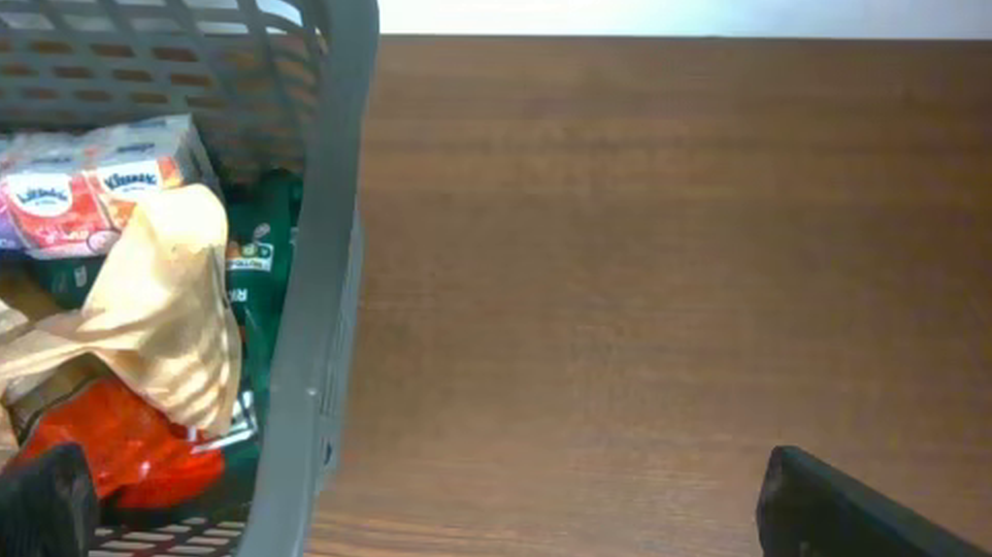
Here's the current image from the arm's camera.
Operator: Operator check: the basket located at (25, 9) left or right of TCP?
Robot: Left!
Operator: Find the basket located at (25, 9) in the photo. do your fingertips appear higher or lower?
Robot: The fingertips are lower in the photo.
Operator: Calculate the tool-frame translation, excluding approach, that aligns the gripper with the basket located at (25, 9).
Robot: Go 20.7 cm left and 3.5 cm up.
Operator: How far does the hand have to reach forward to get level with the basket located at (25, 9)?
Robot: About 28.0 cm along the axis.
